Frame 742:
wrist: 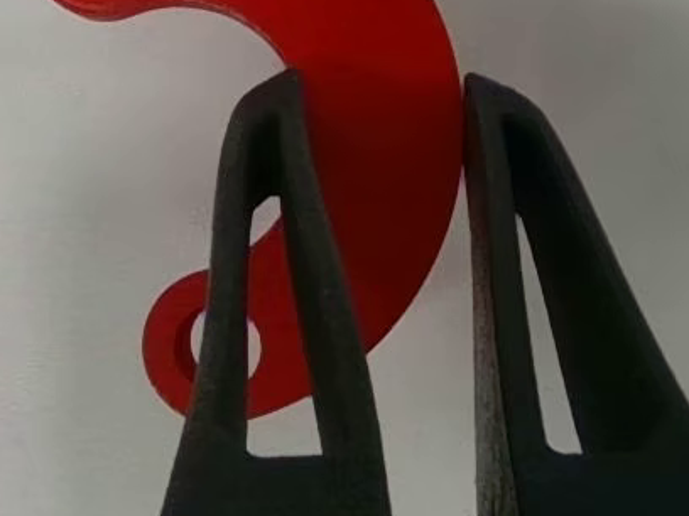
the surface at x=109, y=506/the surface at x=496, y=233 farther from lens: The surface at x=109, y=506
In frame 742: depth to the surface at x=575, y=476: 7.9cm
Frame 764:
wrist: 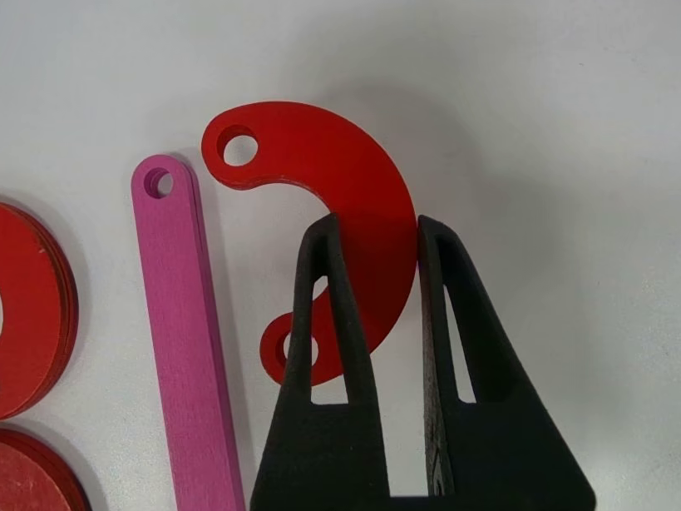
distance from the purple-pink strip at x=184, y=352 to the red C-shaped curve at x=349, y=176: 7.0cm
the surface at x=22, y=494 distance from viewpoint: 15.8cm
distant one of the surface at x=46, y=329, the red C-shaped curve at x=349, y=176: The surface at x=46, y=329
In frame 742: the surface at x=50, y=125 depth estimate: 15.3cm
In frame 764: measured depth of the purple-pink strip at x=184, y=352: 15.2cm
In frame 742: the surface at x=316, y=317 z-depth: 9.5cm
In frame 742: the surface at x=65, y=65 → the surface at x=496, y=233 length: 8.0cm
